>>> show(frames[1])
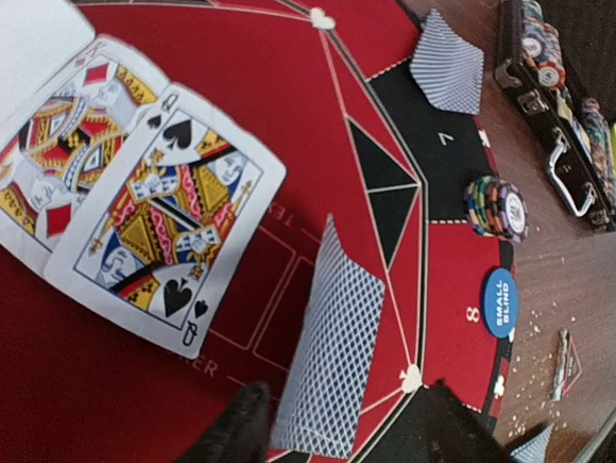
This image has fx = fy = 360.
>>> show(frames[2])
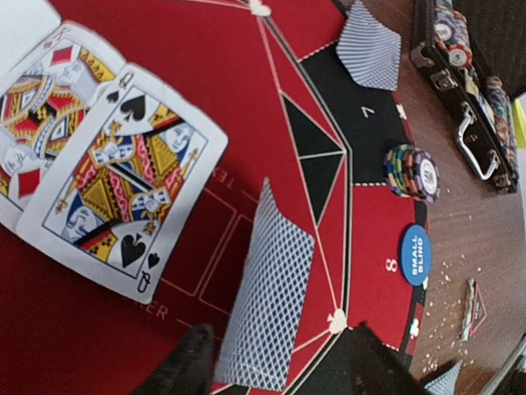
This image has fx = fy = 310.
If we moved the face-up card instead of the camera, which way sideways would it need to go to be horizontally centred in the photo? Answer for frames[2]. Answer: right
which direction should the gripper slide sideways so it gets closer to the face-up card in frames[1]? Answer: left
